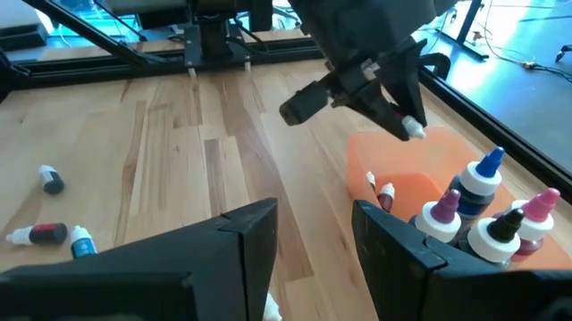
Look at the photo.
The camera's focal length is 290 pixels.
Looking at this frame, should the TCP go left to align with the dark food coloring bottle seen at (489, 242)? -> No.
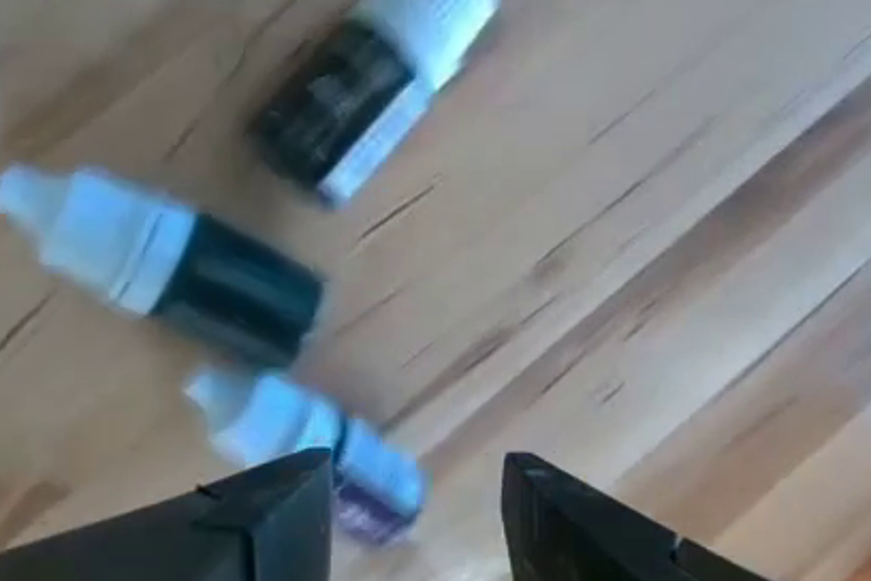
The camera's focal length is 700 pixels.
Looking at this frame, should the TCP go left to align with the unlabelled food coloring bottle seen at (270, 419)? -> Yes.
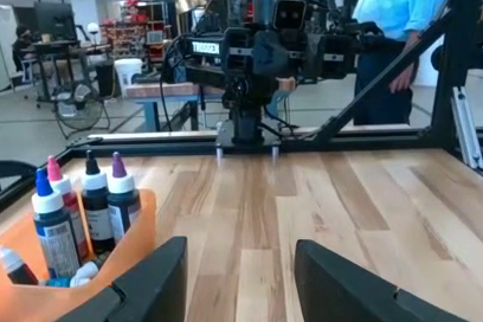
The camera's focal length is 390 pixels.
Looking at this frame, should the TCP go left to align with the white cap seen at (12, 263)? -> Yes.
